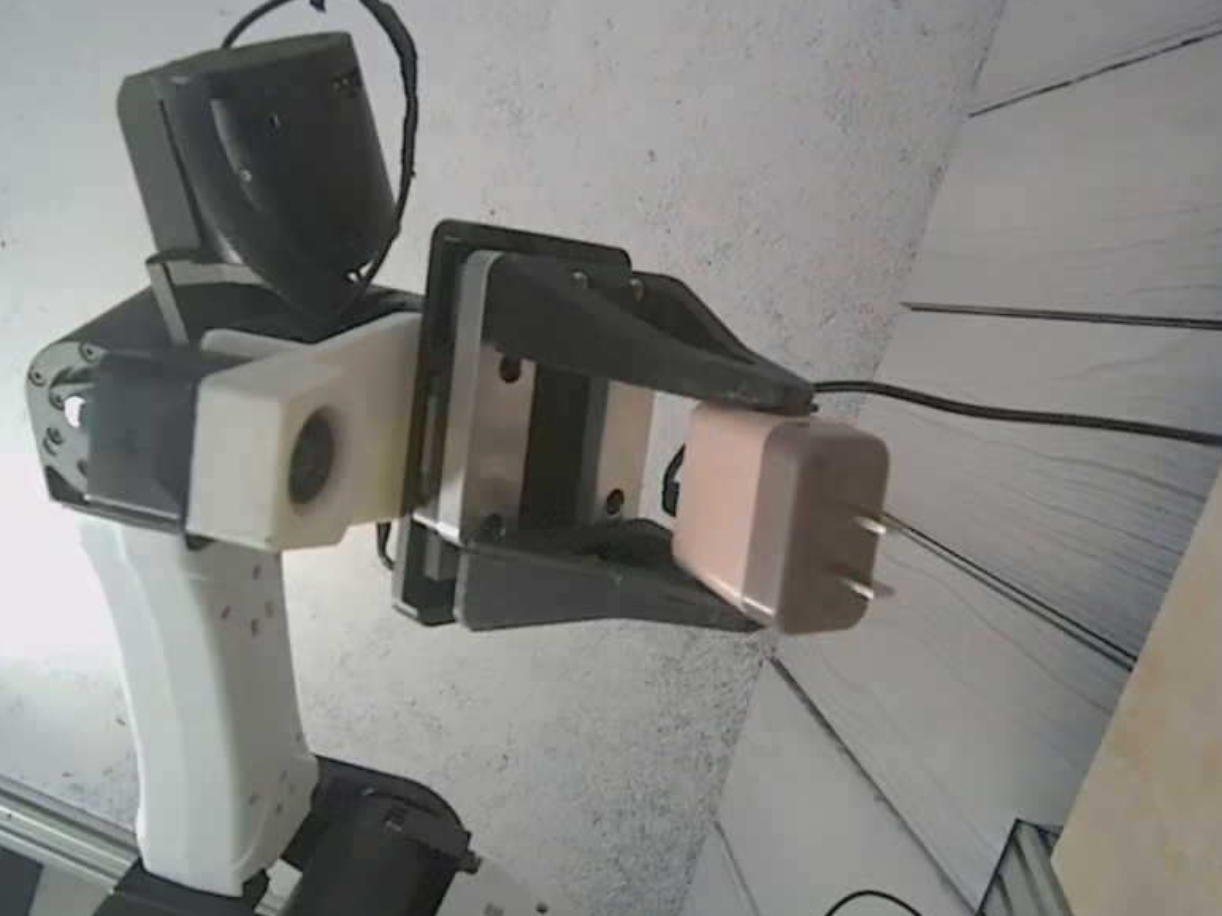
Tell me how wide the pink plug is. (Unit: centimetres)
~4.6 cm.

